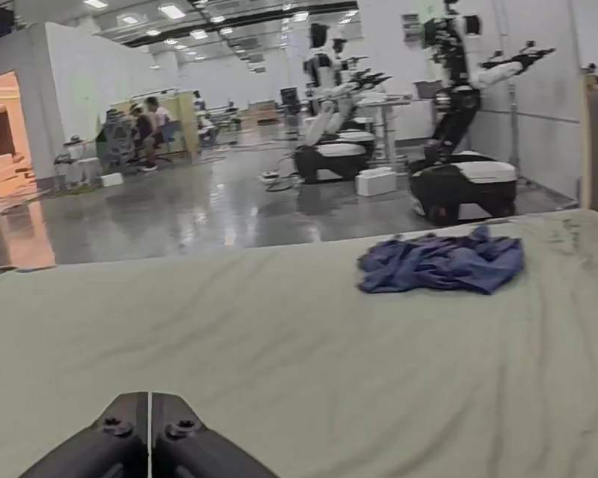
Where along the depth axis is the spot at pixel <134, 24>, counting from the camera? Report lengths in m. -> 7.133m.
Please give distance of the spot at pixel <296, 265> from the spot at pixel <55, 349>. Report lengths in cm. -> 54.6cm.
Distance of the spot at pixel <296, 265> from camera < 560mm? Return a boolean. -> False
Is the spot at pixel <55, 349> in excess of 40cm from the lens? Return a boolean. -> True
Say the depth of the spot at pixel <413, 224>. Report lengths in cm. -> 275.9cm.
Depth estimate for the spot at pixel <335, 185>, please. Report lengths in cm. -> 415.2cm.
